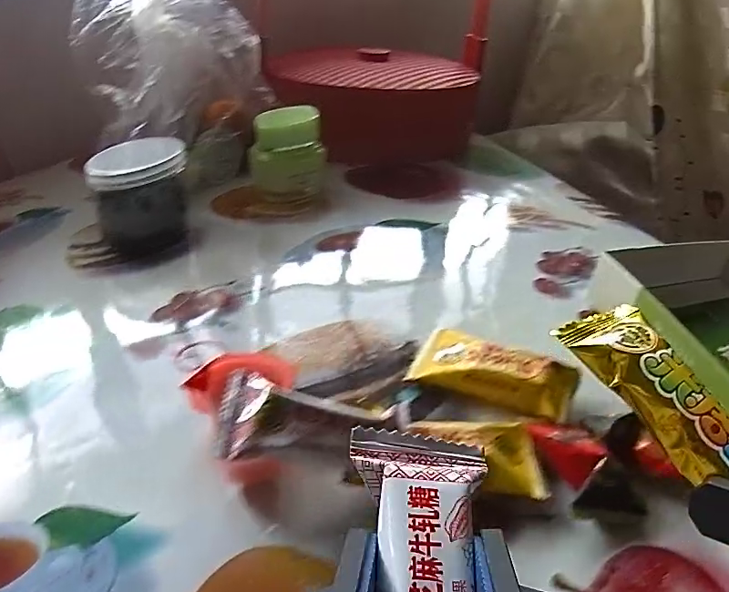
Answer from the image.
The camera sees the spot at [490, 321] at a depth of 313 mm.
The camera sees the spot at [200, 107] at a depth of 445 mm.
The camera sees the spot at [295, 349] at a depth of 287 mm.
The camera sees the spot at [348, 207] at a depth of 424 mm.
